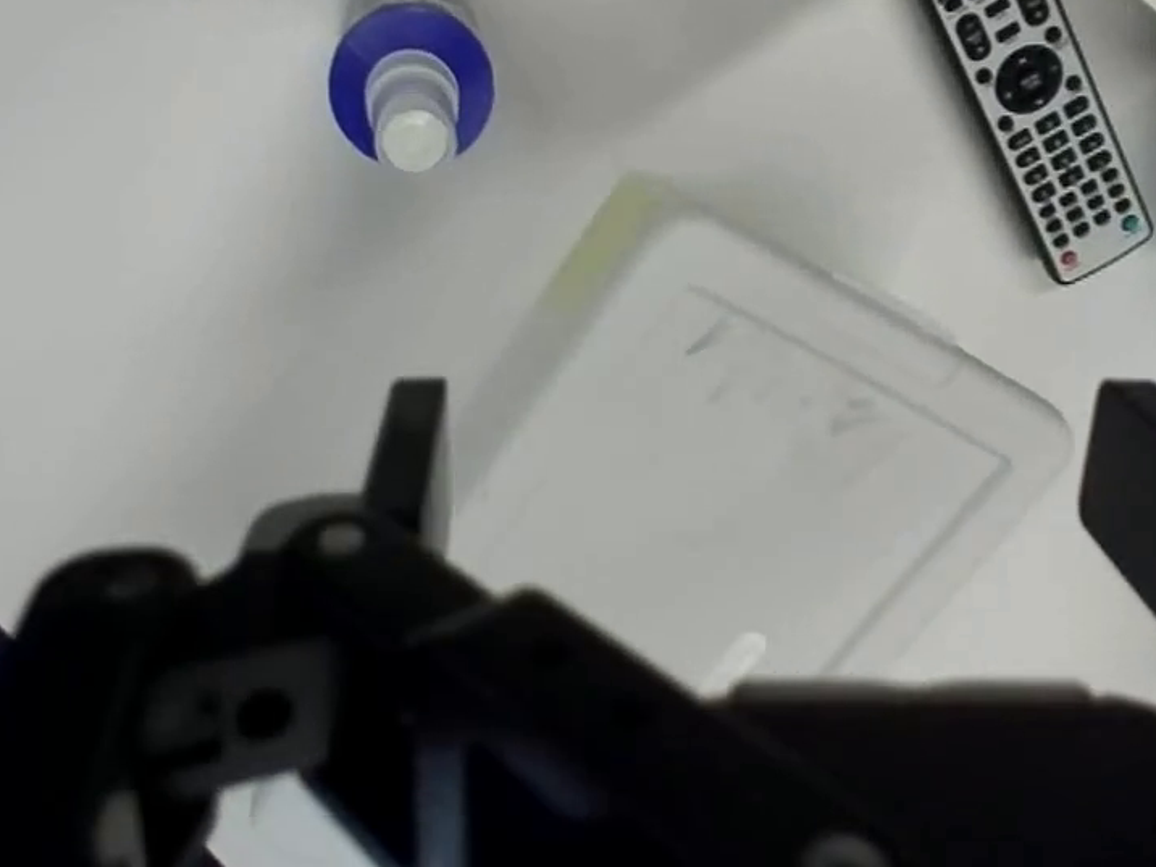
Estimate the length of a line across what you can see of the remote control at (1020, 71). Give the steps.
Real size ≈ 4.9 cm
Endpoints: (971, 93), (1078, 47)
Size in the image = sqrt((1078 - 971)^2 + (93 - 47)^2) = 116 px
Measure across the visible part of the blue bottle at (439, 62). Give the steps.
Real size ≈ 4.8 cm
Endpoints: (341, 39), (493, 76)
Size in the image = sqrt((493 - 341)^2 + (76 - 39)^2) = 156 px
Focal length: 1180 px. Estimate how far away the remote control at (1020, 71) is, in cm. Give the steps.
Distance from the camera = focal length * real size / size in the image = 1180 * 4.9 / 116 = 49.8 cm
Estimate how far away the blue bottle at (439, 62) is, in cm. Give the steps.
Distance from the camera = focal length * real size / size in the image = 1180 * 4.8 / 156 = 36.3 cm
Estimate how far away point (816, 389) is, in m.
0.442
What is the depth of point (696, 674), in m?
0.500
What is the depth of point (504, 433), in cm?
44.2
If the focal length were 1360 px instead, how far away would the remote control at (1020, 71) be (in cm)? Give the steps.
Distance from the camera = focal length * real size / size in the image = 1360 * 4.9 / 116 = 57.4 cm
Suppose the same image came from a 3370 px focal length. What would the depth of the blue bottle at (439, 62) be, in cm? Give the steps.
Distance from the camera = focal length * real size / size in the image = 3370 * 4.8 / 156 = 103.7 cm
